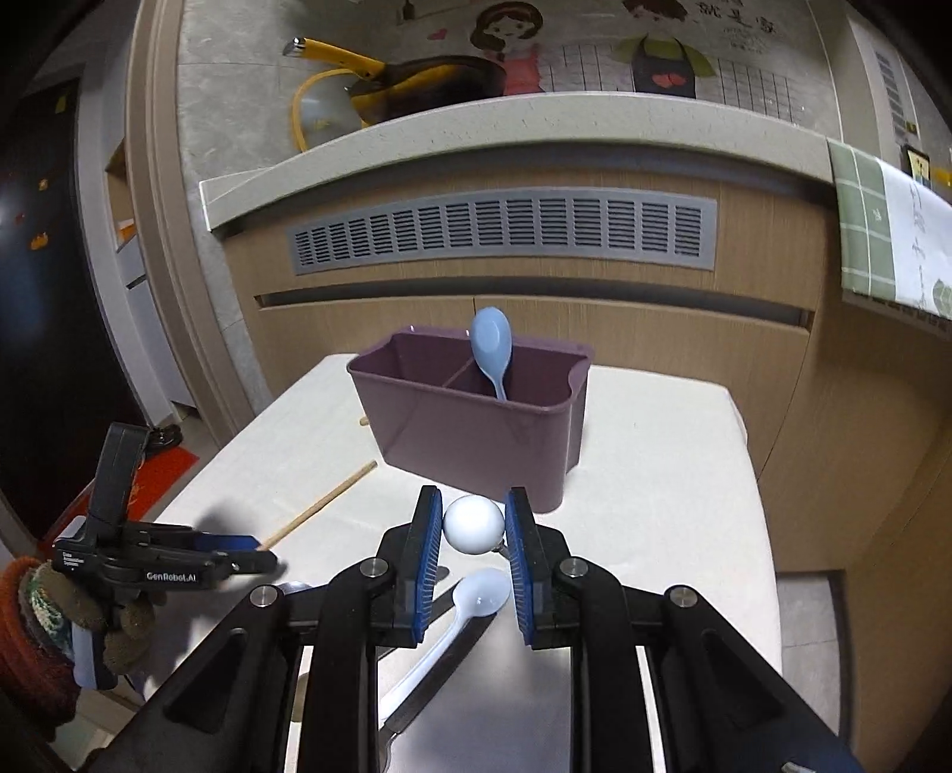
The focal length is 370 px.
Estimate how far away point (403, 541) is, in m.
0.090
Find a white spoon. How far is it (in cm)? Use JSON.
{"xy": [470, 607], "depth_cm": 21.6}
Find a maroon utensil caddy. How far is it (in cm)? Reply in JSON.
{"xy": [476, 423], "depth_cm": 24.9}
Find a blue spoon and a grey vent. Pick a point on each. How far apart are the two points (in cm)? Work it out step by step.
Blue spoon: pixel (492, 351), depth: about 28.7 cm
Grey vent: pixel (506, 238), depth: about 39.4 cm
Gap in the image plane: about 15.2 cm
Depth gap = 39.4 - 28.7 = 10.7 cm
Straight-line distance = sqrt(gap in the image plane^2 + depth gap^2) = sqrt(15.2^2 + 10.7^2) = 18.6 cm
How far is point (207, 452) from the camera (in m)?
1.247
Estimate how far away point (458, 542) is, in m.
0.107
